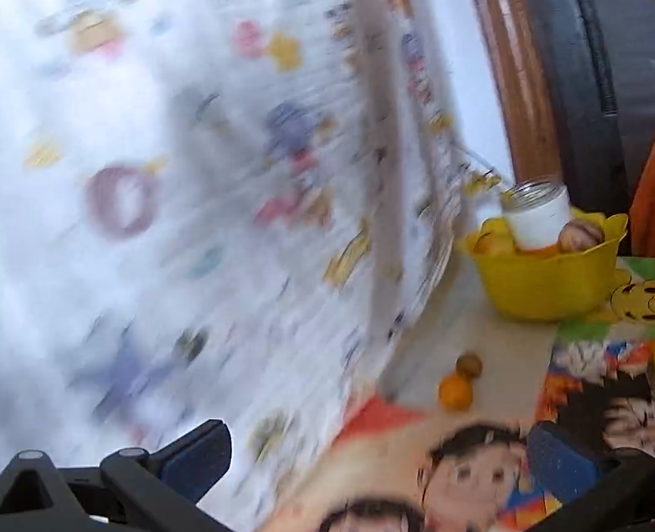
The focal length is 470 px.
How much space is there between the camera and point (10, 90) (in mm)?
159

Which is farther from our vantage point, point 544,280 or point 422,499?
point 544,280

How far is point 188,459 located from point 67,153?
0.15 metres

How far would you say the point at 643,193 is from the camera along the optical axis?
72.6 centimetres

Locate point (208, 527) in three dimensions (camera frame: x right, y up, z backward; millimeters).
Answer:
(-21, -42, -66)

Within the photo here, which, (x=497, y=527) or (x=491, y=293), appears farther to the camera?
(x=491, y=293)

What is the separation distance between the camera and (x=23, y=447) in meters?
0.15

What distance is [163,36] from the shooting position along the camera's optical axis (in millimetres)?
216

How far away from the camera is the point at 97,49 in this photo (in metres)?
0.19

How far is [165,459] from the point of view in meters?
0.10

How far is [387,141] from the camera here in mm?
452

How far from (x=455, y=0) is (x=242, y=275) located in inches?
23.30

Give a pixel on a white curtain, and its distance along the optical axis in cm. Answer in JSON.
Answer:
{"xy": [125, 141], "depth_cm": 19.8}

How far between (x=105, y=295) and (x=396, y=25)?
1.431 feet

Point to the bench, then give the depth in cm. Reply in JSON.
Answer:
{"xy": [501, 341], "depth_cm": 49.9}

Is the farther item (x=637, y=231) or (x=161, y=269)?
(x=637, y=231)

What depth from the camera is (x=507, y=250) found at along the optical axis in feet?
1.72

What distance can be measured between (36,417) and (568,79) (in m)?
0.91

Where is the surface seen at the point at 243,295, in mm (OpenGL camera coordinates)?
(-45, -15, -246)

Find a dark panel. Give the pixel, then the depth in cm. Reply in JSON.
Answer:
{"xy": [582, 34], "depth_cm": 69.0}
